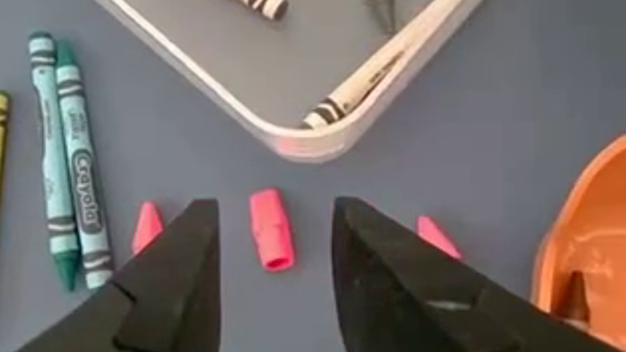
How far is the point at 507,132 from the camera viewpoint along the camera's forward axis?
0.210 metres

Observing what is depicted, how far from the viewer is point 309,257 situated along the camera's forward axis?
0.670ft

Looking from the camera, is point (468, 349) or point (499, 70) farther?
point (499, 70)

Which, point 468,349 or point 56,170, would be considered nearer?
point 468,349

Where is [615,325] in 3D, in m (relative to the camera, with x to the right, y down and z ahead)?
(0.081, 0.040, 0.193)

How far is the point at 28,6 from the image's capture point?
228 mm

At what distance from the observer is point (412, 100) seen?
0.213 m

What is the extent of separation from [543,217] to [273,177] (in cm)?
8.1

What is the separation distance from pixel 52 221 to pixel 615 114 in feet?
0.584

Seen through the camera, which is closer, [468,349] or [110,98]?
[468,349]

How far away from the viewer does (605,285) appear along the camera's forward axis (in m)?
0.196

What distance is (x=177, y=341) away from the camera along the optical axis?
0.206 ft

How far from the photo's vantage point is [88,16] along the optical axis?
0.225 meters

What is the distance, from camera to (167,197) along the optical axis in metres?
0.210

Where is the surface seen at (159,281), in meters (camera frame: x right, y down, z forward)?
(-0.018, 0.012, 0.074)

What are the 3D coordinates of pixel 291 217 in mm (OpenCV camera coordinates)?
(-8, 13, 207)

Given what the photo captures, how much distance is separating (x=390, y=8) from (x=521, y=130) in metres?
0.056

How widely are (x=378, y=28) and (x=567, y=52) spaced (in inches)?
2.30

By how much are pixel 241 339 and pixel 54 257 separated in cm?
6.5

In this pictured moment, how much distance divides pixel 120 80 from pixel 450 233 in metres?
0.120

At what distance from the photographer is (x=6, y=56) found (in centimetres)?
22.3
